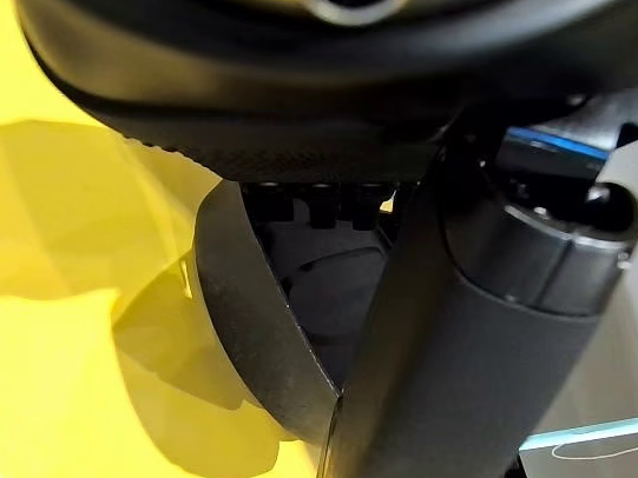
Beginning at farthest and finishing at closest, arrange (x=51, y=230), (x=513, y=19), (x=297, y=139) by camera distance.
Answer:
1. (x=51, y=230)
2. (x=297, y=139)
3. (x=513, y=19)

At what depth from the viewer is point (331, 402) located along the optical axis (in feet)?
0.354

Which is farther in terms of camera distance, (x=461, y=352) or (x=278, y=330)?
(x=278, y=330)

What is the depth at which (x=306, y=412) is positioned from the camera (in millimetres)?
117

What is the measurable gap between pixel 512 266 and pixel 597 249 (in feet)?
0.039

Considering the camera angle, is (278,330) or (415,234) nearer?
(415,234)

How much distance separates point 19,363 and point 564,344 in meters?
0.154

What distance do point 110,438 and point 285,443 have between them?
89mm

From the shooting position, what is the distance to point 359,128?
0.194 ft

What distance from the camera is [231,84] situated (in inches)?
2.05

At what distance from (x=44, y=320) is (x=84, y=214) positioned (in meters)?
0.046

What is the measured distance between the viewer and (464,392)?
0.213 ft

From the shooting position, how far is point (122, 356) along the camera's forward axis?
0.475 feet

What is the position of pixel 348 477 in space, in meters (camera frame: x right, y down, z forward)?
(0.007, 0.061, 0.089)

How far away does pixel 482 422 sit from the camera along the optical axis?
0.219 ft

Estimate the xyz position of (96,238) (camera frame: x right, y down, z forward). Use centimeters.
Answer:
(-9.2, 0.0, 15.7)

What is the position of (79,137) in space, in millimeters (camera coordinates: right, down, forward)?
(-106, -45, 170)

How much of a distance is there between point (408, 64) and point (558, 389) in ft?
0.201

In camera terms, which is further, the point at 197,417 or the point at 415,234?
the point at 197,417

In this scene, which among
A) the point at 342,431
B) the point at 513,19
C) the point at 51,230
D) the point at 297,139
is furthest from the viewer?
the point at 51,230

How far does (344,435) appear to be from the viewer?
9.0 cm

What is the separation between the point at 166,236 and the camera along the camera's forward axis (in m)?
0.184

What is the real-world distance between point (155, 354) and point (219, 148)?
11.9 cm
